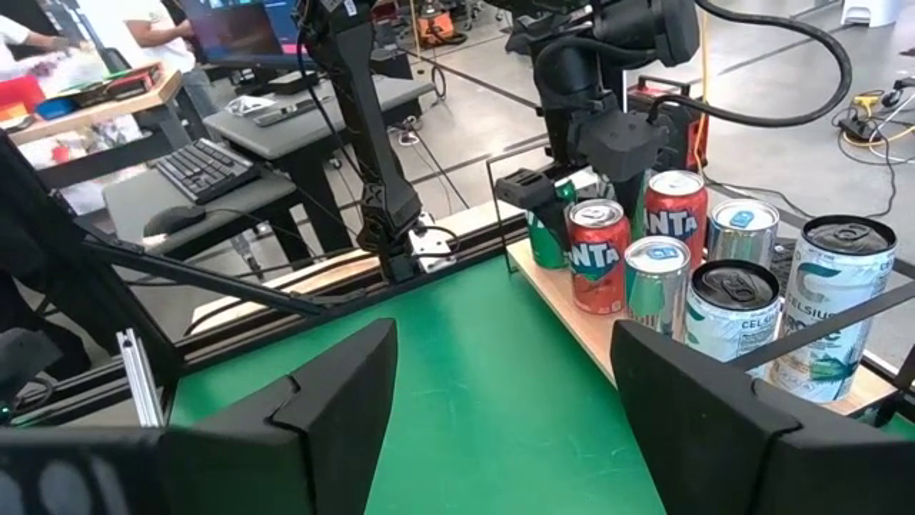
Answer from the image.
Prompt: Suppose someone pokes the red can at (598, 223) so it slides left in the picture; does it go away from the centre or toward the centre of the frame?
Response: toward the centre

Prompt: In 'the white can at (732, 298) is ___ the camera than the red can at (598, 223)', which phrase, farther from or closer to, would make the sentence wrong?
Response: farther from

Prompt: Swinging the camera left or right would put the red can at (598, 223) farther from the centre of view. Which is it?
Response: left

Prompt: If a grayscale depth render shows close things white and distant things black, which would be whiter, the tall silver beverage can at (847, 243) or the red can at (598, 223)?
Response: the tall silver beverage can

